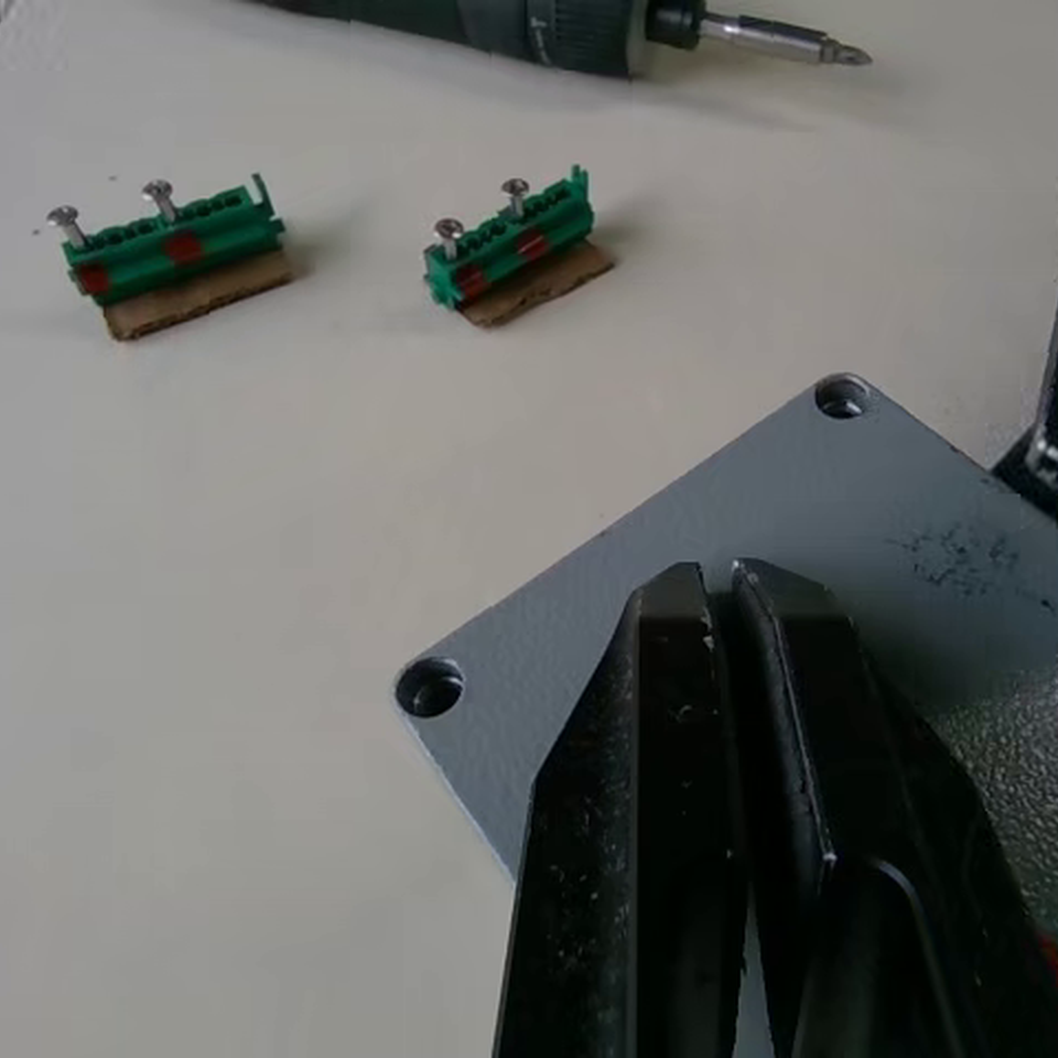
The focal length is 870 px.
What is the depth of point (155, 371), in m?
0.20
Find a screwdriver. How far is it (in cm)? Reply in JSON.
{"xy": [567, 34], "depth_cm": 24.6}
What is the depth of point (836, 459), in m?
0.12
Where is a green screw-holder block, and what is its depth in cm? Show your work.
Position in the image: (508, 243)
Edges: (429, 285), (587, 198)
Size in pixels = sqrt((587 - 429)^2 + (285 - 198)^2) = 180 px
True size ≈ 4.5 cm
Depth = focal length * true size / size in pixels = 870 * 4.5 / 180 = 21.8 cm
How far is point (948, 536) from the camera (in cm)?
11.3
